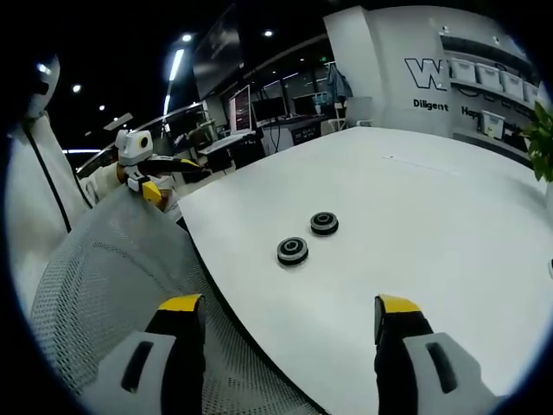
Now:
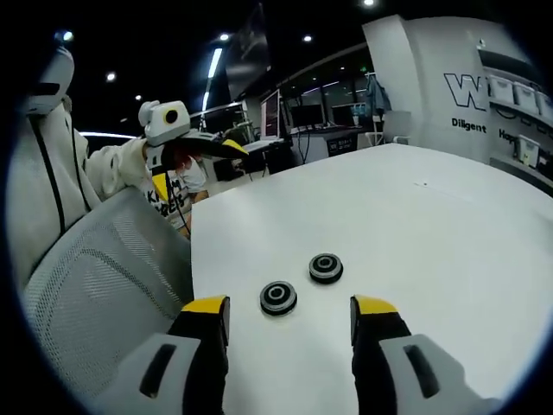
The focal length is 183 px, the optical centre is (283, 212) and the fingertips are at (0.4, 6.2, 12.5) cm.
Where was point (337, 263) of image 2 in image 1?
[333, 218]
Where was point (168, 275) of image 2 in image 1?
[172, 259]
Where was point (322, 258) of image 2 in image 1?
[320, 215]
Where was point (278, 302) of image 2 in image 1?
[293, 252]
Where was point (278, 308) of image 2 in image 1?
[295, 257]
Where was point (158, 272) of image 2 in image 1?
[162, 257]
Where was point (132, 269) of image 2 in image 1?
[138, 256]
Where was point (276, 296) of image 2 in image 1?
[292, 248]
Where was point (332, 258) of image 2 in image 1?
[328, 215]
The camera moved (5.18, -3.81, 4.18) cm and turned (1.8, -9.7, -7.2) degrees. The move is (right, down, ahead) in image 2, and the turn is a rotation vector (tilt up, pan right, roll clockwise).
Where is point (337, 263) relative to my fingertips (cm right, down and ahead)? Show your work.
In image 1: (333, 218)
Lens distortion: too large to triangulate
Estimated depth: about 22.1 cm
Right of the camera: about 6.9 cm
Down from the camera: about 6.5 cm
Offset = (right, down, depth) - fingertips = (6.9, 6.5, 22.1) - (0.4, 6.2, 12.5) = (6.5, 0.3, 9.6) cm
Between the fingers? no
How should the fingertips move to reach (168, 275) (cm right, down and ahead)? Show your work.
In image 1: (172, 259)
Lens distortion: too large to triangulate
Estimated depth: about 26.8 cm
Right of the camera: about -20.7 cm
Down from the camera: about 11.3 cm
Offset = (right, down, depth) - fingertips = (-20.7, 11.3, 26.8) - (0.4, 6.2, 12.5) = (-21.1, 5.1, 14.3) cm
Between the fingers? no
